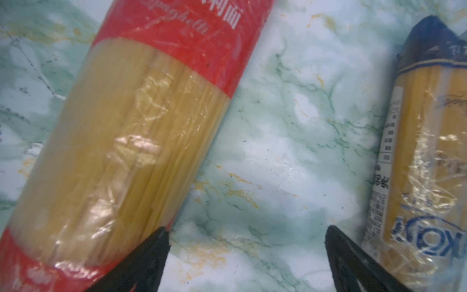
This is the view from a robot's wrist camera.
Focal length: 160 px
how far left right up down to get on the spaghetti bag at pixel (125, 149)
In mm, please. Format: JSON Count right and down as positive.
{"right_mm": -57, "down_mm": -49}

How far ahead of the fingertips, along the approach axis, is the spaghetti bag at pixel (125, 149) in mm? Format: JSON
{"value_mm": 7}

